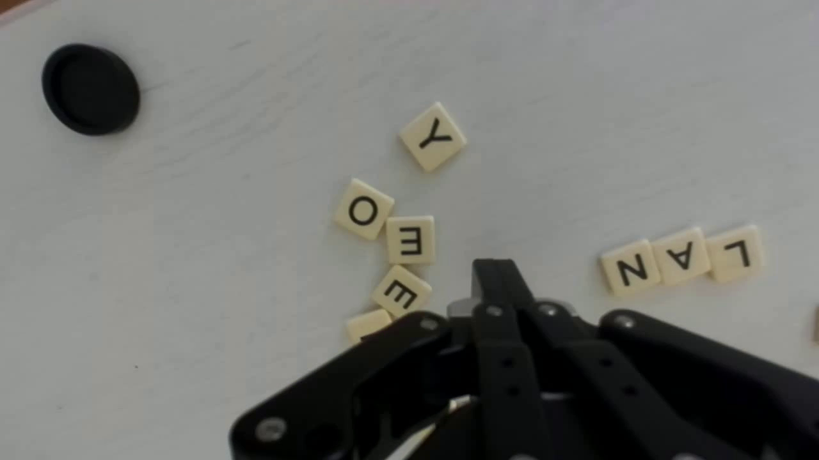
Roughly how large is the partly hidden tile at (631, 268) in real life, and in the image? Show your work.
Real size ≈ 1.9 cm
Opposite edges: (607, 277), (654, 260)
Size in pixels = sqrt((654 - 607)^2 + (277 - 260)^2) = 50 px
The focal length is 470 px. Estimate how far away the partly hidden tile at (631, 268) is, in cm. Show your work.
Distance = focal length * real size / size in pixels = 470 * 1.9 / 50 = 17.9 cm
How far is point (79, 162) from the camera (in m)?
0.181
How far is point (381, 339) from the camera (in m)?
0.113
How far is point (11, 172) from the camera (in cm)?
18.4
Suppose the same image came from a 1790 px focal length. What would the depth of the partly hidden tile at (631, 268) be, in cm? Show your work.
Distance = focal length * real size / size in pixels = 1790 * 1.9 / 50 = 68.0 cm
